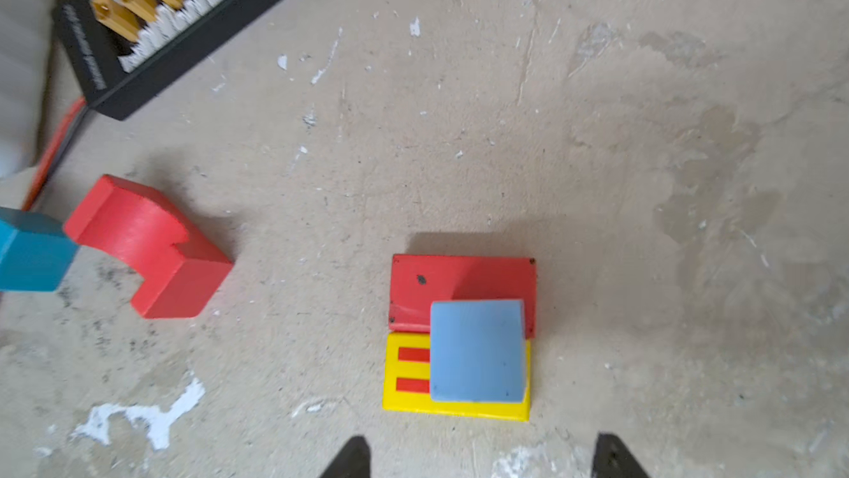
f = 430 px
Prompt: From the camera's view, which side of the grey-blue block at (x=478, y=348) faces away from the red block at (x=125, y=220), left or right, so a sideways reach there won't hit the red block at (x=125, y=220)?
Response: right

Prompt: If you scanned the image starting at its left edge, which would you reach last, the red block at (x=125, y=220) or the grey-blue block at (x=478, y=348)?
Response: the grey-blue block

